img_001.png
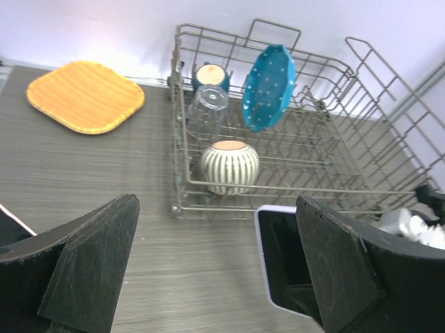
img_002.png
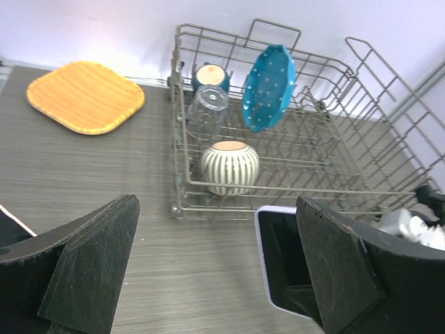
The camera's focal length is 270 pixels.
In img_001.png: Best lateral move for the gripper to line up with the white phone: right.
